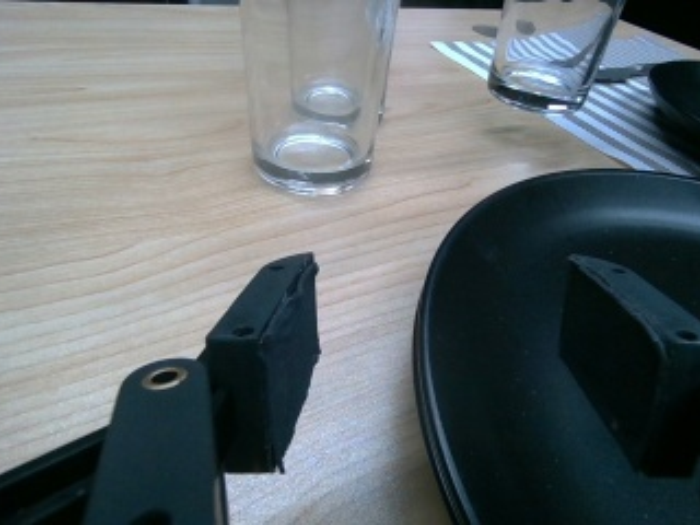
depth diff the plate located at (607, 219) - the point at (178, 342) ... 32 mm
depth diff the point at (108, 47) - the point at (20, 103) ... 72 mm
depth diff the point at (130, 364) - the point at (237, 486) ... 26 mm
depth diff the point at (545, 421) - the point at (471, 502) ... 46 mm
range the plate located at (607, 219) to the point at (130, 364) ... 181 mm
range the point at (178, 342) to the point at (237, 486) ... 52 mm
